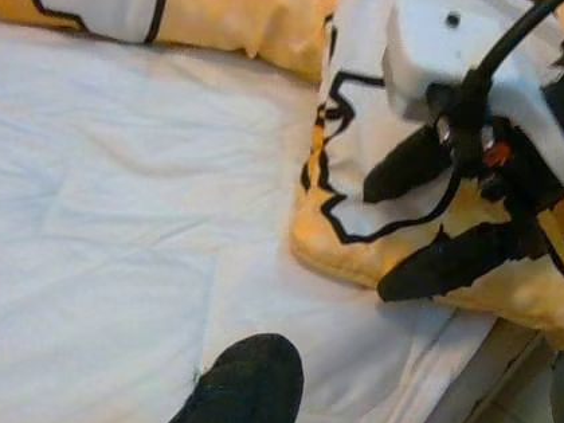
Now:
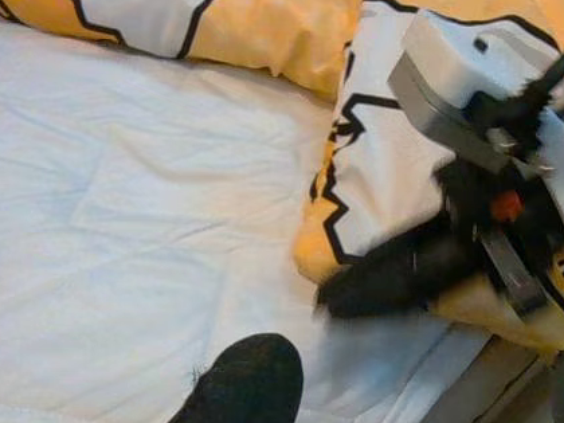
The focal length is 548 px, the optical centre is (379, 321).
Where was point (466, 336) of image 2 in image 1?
[471, 323]
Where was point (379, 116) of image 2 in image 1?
[368, 95]
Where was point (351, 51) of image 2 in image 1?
[333, 26]
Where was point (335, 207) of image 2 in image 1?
[330, 195]
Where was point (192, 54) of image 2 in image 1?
[161, 38]
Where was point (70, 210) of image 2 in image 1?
[41, 215]
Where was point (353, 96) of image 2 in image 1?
[339, 74]
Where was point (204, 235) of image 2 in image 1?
[188, 234]
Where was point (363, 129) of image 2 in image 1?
[353, 113]
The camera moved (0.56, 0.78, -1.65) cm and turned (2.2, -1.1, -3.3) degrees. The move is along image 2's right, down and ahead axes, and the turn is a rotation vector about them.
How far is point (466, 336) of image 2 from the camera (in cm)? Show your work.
Match in image 1: (471, 323)
Lens distortion: small
Corrected for the turn = (471, 323) rotated by (-2.2, 1.1, 3.3) degrees = (481, 350)
Disparity in x = 481 - 466 = 15 px
Pixels from centre = 481 - 379 = 102 px
Depth = (focal length * move right - pixels from centre * move ahead) / disparity = (548 * 0.56 - 102 * (-1.65)) / 15 = (306.88 - (-168.3)) / 15 = 475.18 / 15 = 31.7 cm
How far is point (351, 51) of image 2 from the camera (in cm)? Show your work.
Match in image 1: (333, 26)
Lens distortion: small
Corrected for the turn = (333, 26) rotated by (-2.2, 1.1, 3.3) degrees = (360, 51)
Disparity in x = 360 - 351 = 9 px, too small to triangulate
Estimated depth ~ 33.8 cm
